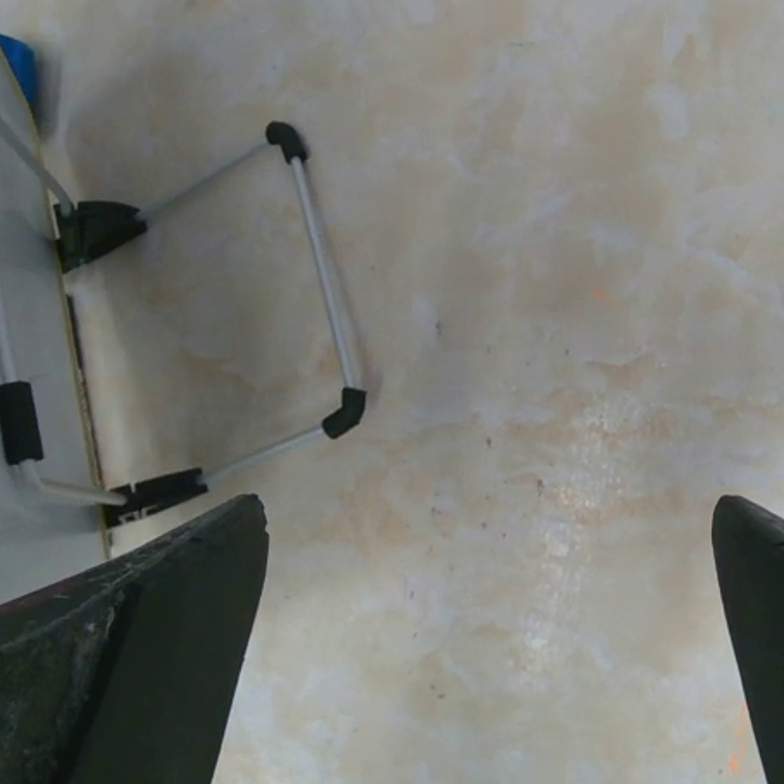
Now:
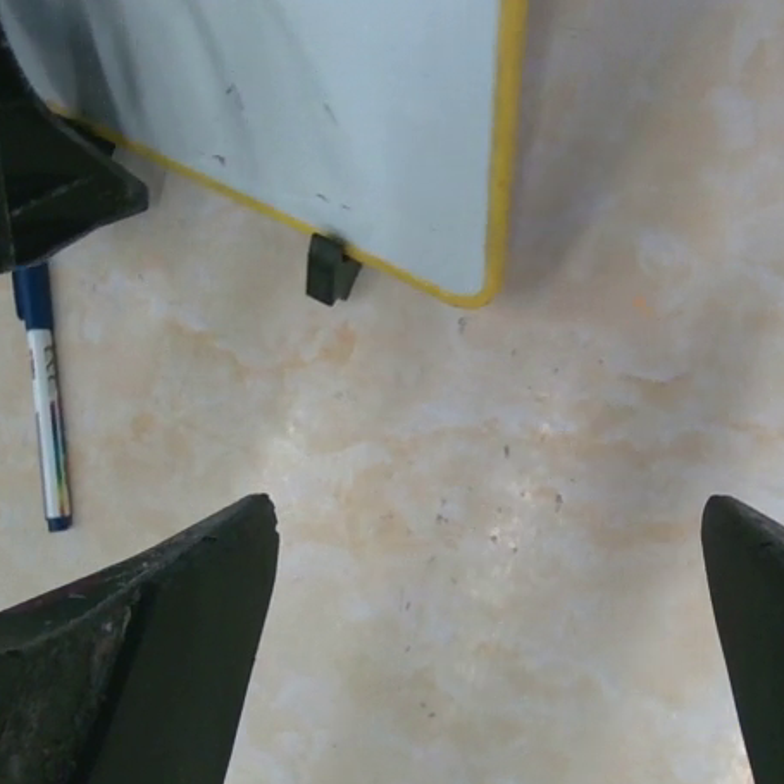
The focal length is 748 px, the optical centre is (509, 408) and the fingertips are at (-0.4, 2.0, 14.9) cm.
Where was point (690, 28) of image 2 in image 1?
[622, 31]
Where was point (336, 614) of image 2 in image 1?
[349, 607]
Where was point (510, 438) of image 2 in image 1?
[491, 430]
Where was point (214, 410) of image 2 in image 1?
[227, 429]
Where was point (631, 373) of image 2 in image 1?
[596, 359]
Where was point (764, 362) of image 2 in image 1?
[718, 338]
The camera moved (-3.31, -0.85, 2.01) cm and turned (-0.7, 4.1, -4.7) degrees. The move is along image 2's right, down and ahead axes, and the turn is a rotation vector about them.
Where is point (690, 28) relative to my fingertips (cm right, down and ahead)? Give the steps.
Match in image 1: (622, 31)
Lens distortion: small
Corrected for the turn = (622, 31) rotated by (0.7, -4.1, 4.7) degrees = (599, 32)
Parallax in x = 599 - 690 = -91 px
Pixels from centre = 599 - 509 = 90 px
Depth = (focal length · move right - pixels from centre · move ahead) / parallax = (748 · (-3.31) - 90 · 2.01) / (-91) = (-2475.88 - 180.9) / (-91) = -2656.78 / (-91) = 29.2 cm
Right of the camera ≈ 7.1 cm
Down from the camera ≈ -15.0 cm
From the fingertips = (right, down, depth) - fingertips = (7.1, -15.0, 29.2) - (-0.4, 2.0, 14.9) = (7.5, -17.0, 14.3) cm
Between the fingers? no
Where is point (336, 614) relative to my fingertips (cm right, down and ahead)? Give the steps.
Match in image 1: (349, 607)
Lens distortion: small
Corrected for the turn = (349, 607) rotated by (0.7, -4.1, 4.7) degrees = (277, 585)
Parallax in x = 277 - 336 = -59 px
Pixels from centre = 277 - 509 = -232 px
Depth = (focal length · move right - pixels from centre · move ahead) / parallax = (748 · (-3.31) - (-232) · 2.01) / (-59) = (-2475.88 - (-466.32)) / (-59) = -2009.56 / (-59) = 34.1 cm
Right of the camera = (x - centre x) · depth / focal length = (336 - 509) · 34.1 / 748 = -7.9 cm
Down from the camera = (y - centre y) · depth / focal length = (614 - 408) · 34.1 / 748 = 9.4 cm
From the fingertips = (right, down, depth) - fingertips = (-7.9, 9.4, 34.1) - (-0.4, 2.0, 14.9) = (-7.5, 7.4, 19.2) cm
Between the fingers? no
